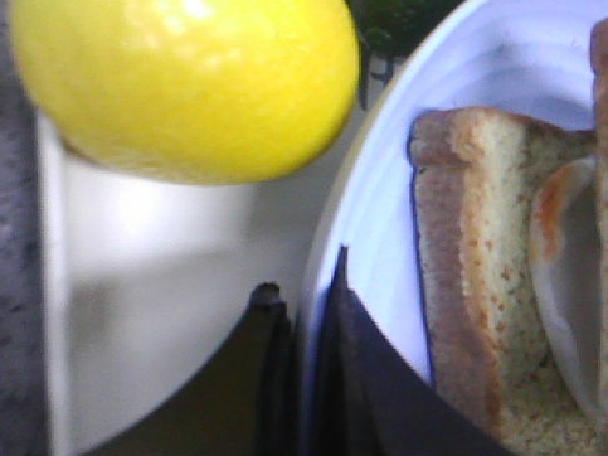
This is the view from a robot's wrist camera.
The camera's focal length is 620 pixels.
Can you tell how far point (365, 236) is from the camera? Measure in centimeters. It's about 15.1 cm away.
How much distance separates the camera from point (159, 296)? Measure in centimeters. Close to 14.8 cm.
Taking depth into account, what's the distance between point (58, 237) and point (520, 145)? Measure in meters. About 0.110 m apart.
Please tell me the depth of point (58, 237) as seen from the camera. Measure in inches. 5.0 in.
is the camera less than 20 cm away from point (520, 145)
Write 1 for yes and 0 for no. 1
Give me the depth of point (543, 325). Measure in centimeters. Approximately 15.4 cm.
